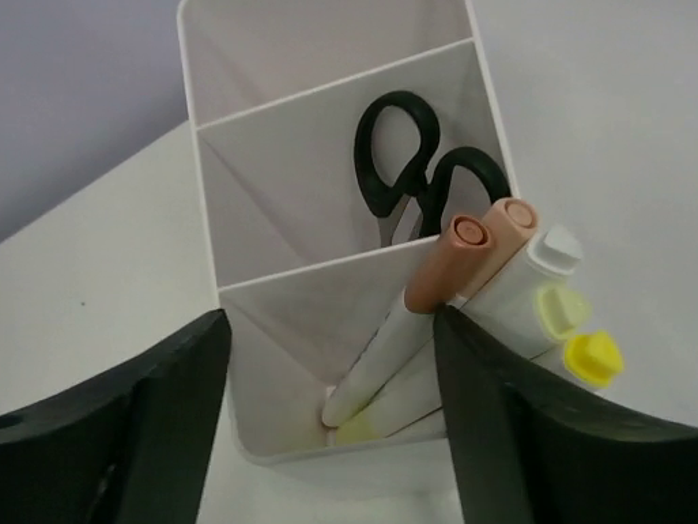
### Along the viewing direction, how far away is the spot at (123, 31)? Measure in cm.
35.0 centimetres

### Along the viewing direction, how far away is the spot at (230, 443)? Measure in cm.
23.1 centimetres

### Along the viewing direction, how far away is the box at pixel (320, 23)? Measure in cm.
19.1 centimetres

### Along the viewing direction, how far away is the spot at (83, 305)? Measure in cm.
31.2 centimetres

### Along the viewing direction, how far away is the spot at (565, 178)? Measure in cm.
24.4 centimetres

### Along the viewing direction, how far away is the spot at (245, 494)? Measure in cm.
21.5 centimetres

